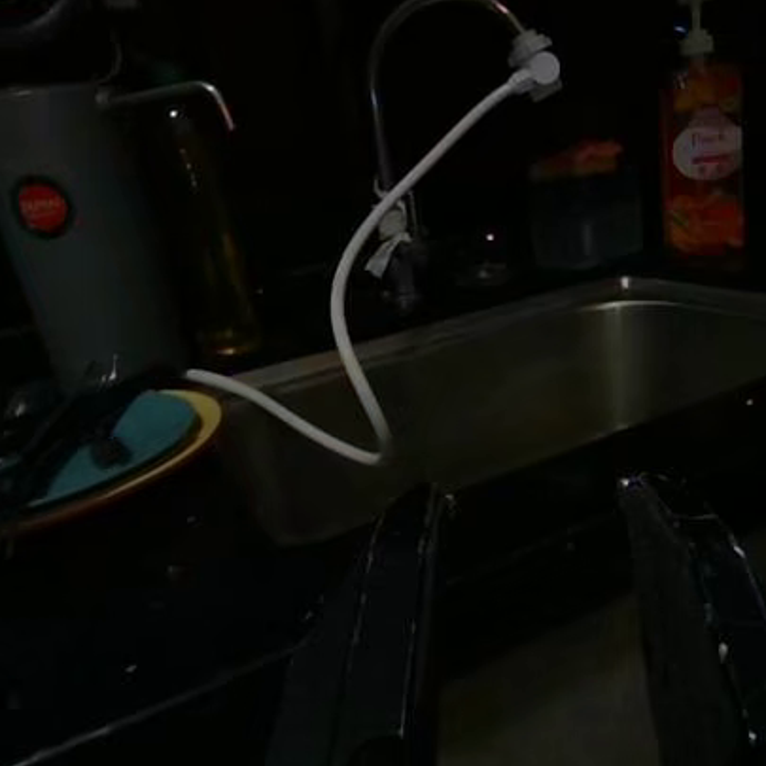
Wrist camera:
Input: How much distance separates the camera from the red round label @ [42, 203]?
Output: about 22.6 inches
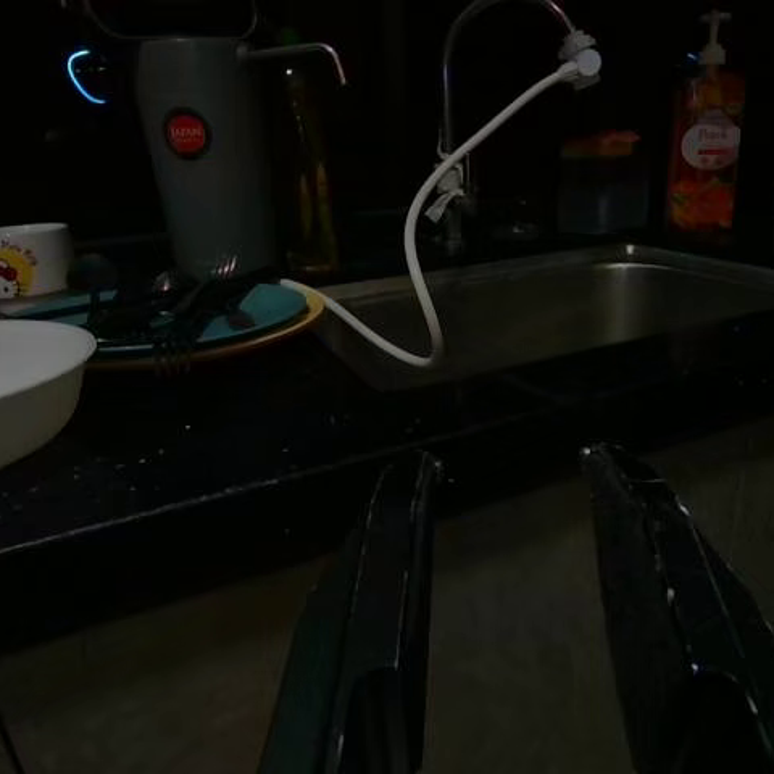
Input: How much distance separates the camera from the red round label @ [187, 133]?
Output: about 24.3 inches
